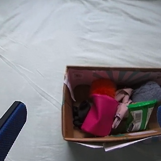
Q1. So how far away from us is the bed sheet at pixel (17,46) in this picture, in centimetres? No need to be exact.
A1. 50 cm

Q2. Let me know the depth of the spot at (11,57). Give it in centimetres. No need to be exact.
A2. 48 cm

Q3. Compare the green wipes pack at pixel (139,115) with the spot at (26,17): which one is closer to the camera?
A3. The green wipes pack at pixel (139,115)

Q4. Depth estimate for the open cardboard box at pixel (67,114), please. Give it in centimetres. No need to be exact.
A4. 34 cm

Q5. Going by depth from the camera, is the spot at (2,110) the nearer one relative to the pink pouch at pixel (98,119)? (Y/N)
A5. N

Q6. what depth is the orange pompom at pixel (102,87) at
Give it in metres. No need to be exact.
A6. 0.39 m

